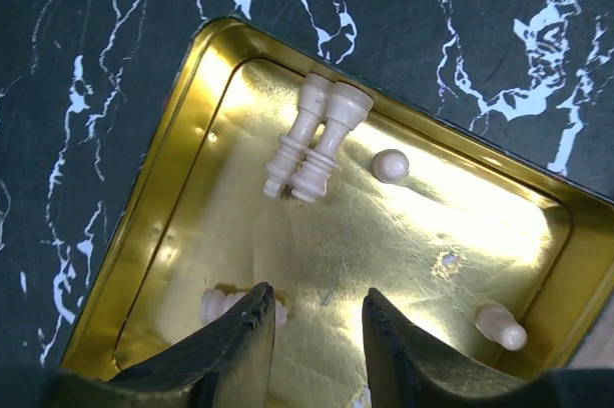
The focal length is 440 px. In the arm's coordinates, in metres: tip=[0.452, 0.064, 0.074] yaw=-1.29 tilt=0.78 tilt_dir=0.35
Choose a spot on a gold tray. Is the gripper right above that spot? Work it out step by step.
Gold tray: at (474, 235)
Going straight down, the gripper lands at: (326, 271)
Gap right in the picture ≈ 0.067 m
Gap up in the picture ≈ 0.017 m
Picture right, in the arm's axes = (cos(yaw), sin(yaw)) = (cos(-1.29), sin(-1.29)) = (0.277, -0.961)
Picture up, in the arm's axes = (-sin(yaw), cos(yaw)) = (0.961, 0.277)
Move = gap right × picture right + gap up × picture up = 0.067 × (0.277, -0.961) + 0.017 × (0.961, 0.277) = (0.035, -0.060) m
Target = tip + move = (0.452, 0.064) + (0.035, -0.060) = (0.487, 0.004) m
Distance to move = √(0.035² + (-0.060)²) = 0.069 m
Lined up (within 0.02 m)? 0.069 ≥ 0.02, so no
